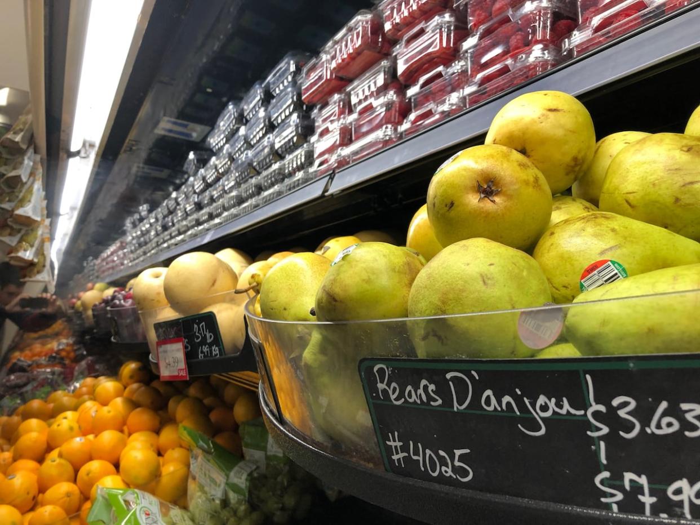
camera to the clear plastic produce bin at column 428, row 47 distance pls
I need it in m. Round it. approx. 0.67 m
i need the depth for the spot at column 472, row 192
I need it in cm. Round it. approx. 38 cm
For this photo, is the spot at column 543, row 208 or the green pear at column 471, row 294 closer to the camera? the green pear at column 471, row 294
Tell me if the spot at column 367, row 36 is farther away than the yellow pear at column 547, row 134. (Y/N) Y
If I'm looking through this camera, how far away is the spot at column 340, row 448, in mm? approx. 371 mm
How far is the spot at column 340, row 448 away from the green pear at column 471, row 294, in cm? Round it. approx. 13 cm
